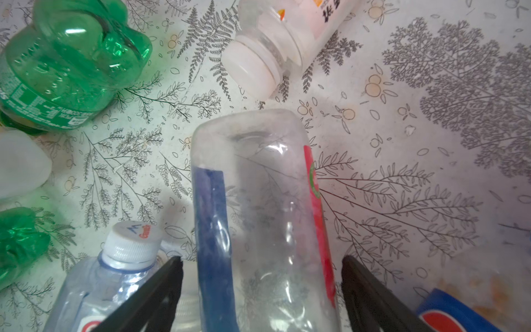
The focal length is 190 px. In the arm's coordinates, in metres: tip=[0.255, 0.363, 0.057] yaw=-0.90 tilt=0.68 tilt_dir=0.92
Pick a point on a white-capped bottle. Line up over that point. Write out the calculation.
White-capped bottle: pixel (288, 29)
Spot straight below the gripper: (260, 268)
Gap right in the image ≈ 0.018 m
Gap up in the image ≈ 0.120 m
Image right, in the arm's axes = (cos(yaw), sin(yaw)) = (cos(-0.90), sin(-0.90)) = (0.622, -0.783)
Image up, in the arm's axes = (-sin(yaw), cos(yaw)) = (0.783, 0.622)
Move = gap right * image right + gap up * image up = 0.018 * (0.622, -0.783) + 0.120 * (0.783, 0.622) = (0.105, 0.061) m
Target = tip + move = (0.255, 0.363) + (0.105, 0.061) = (0.360, 0.424) m
Length of the move = sqrt(0.105^2 + 0.061^2) = 0.121 m
Lined up already (within 0.02 m)? 0.121 >= 0.02, so no
